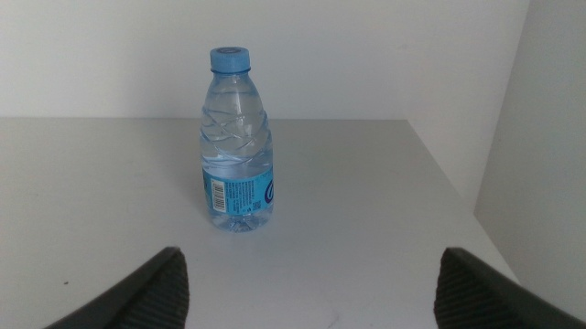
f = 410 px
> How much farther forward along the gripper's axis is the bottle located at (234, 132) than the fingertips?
approximately 24 centimetres
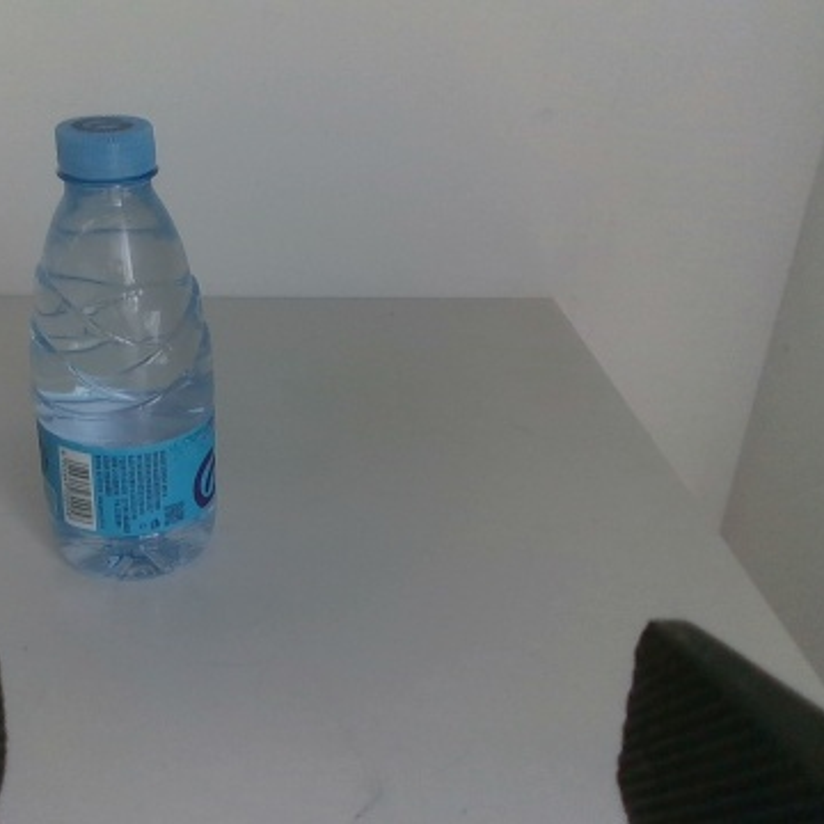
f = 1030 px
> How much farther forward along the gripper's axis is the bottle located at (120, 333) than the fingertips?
approximately 24 centimetres
